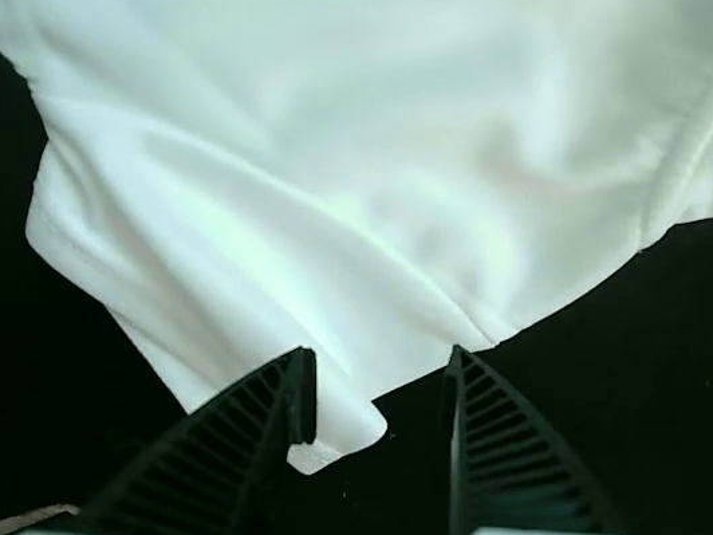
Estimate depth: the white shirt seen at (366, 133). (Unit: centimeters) 18 cm or so.
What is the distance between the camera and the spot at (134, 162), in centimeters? Roughly 17 cm.
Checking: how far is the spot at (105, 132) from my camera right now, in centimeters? Roughly 17 cm.
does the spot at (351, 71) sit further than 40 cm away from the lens No.
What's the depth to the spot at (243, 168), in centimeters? Roughly 17 cm.
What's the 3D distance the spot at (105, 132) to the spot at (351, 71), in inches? Looks like 3 in.
